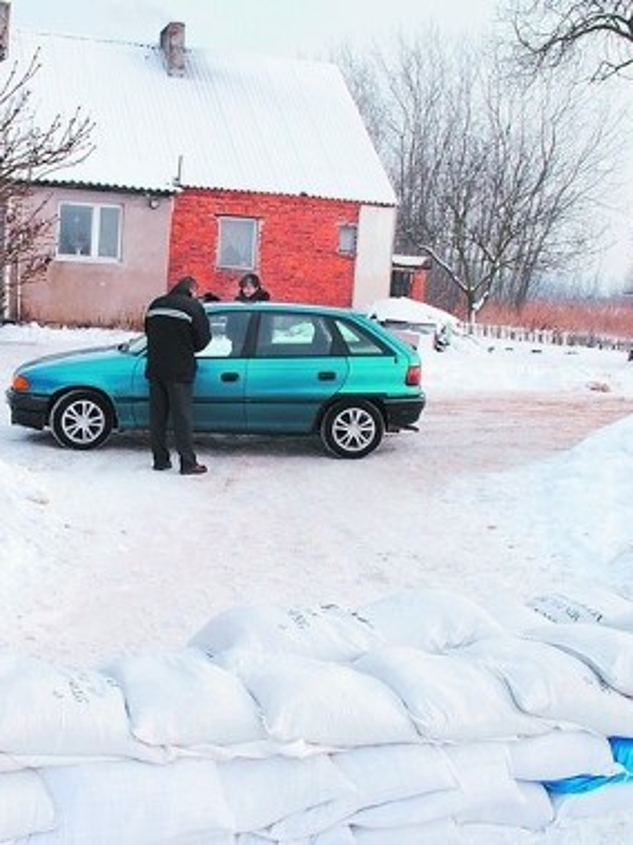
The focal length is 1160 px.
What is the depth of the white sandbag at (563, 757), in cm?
364.6
